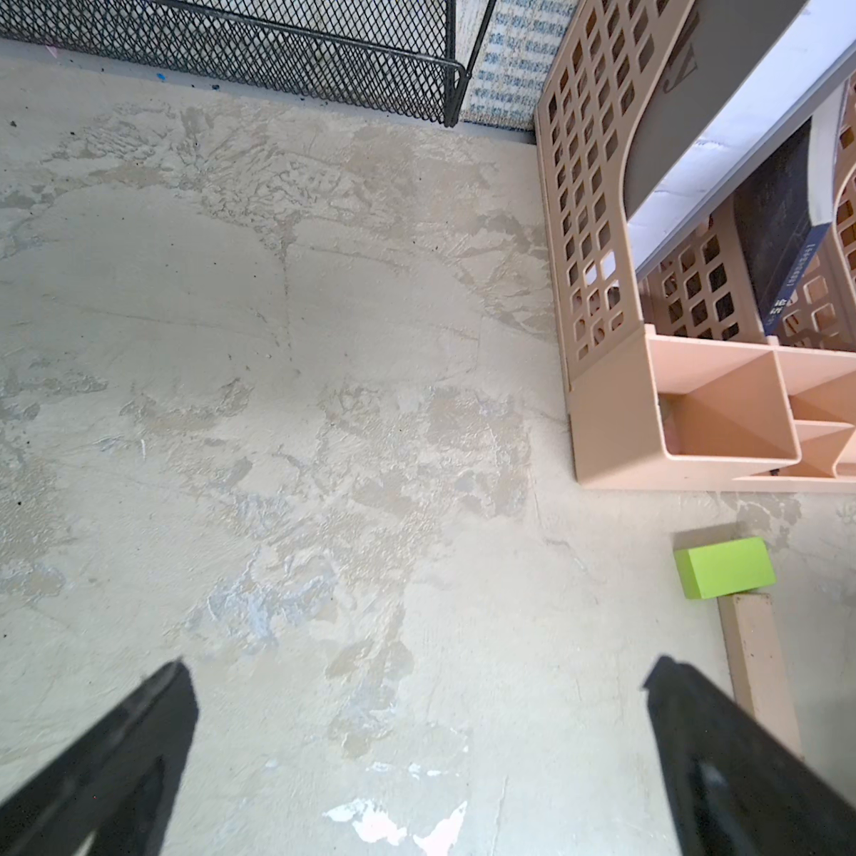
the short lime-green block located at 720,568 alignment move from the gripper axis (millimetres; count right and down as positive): [+184, +135]
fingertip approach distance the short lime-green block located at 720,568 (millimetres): 174
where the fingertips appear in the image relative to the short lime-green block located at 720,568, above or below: below
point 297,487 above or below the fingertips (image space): above
